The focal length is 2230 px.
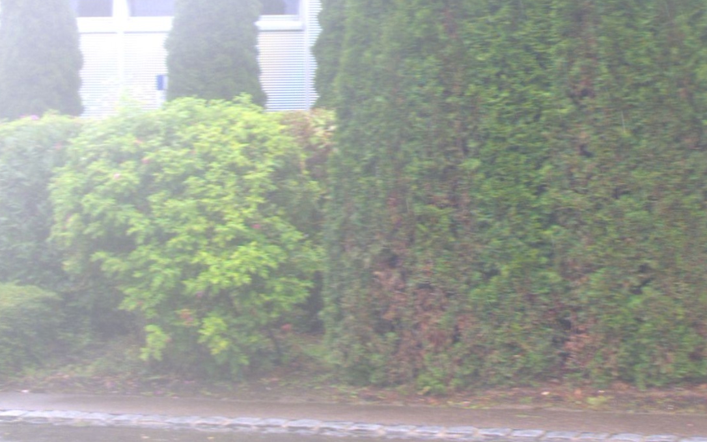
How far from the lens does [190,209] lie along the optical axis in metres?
13.3

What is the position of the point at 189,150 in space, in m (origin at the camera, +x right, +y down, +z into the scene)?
(-1.01, -0.43, 13.74)

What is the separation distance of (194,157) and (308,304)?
1123 millimetres

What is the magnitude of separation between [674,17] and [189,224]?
10.2 ft

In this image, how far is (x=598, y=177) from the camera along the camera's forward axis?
12.5 meters

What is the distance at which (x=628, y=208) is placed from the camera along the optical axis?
41.1 ft

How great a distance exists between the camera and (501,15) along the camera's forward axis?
41.9 ft

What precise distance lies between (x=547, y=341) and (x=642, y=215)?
0.91 metres

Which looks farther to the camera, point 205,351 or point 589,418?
point 205,351

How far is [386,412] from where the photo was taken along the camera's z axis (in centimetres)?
1288

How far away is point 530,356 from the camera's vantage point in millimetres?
12737

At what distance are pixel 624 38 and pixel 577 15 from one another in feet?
1.15

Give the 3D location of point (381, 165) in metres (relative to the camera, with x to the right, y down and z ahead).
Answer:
(0.16, -0.32, 12.95)

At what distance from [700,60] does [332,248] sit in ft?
12.6

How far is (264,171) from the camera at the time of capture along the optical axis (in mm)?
13453

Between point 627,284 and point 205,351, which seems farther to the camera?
point 205,351

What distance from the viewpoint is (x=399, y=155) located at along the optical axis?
42.2ft

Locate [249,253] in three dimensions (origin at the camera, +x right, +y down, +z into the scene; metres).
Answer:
(-0.62, 0.19, 13.26)

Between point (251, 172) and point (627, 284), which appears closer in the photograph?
point (627, 284)

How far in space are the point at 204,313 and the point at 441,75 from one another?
2030 mm

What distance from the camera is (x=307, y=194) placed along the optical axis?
13.8 m
